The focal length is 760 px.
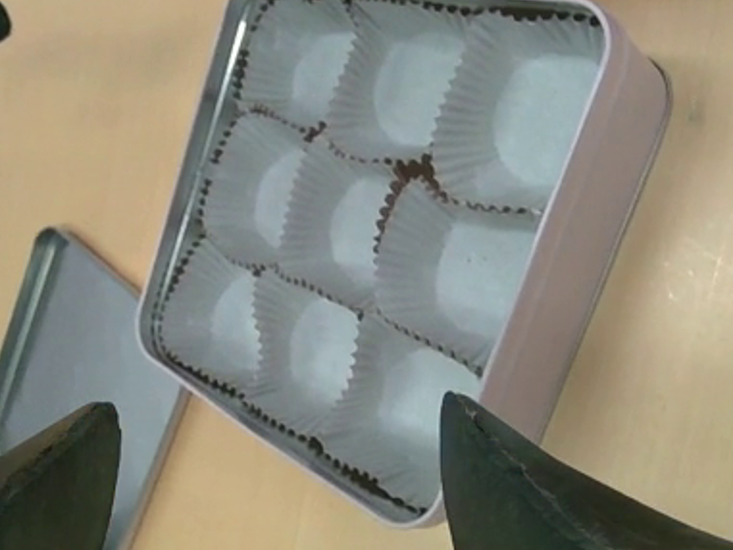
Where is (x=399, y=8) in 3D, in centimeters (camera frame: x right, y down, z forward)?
(1.2, -10.3, 30.2)

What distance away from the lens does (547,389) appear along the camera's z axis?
0.270 metres

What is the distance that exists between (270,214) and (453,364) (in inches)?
4.55

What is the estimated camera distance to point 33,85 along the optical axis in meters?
0.551

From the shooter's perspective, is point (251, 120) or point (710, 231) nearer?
point (710, 231)

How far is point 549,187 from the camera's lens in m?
0.283

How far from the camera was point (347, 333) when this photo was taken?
307 mm

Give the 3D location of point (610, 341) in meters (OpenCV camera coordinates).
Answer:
(0.085, 0.023, 0.272)

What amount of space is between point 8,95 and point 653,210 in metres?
0.498

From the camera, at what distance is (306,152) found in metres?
0.324

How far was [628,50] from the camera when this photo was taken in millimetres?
236

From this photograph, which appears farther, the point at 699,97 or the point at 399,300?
the point at 399,300

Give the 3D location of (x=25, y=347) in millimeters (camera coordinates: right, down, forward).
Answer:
(-242, 51, 521)

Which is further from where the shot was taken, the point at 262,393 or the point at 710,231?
the point at 262,393

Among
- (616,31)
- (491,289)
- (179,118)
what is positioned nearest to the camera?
(616,31)

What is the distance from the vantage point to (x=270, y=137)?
343 mm

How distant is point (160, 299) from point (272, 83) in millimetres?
114

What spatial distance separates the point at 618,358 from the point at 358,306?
0.317ft

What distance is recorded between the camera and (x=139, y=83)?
0.465 meters

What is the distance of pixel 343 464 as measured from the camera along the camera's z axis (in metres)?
0.292

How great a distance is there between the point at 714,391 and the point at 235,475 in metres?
0.229

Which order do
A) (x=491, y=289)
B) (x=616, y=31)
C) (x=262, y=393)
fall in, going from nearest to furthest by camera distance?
1. (x=616, y=31)
2. (x=491, y=289)
3. (x=262, y=393)

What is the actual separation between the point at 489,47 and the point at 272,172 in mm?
112
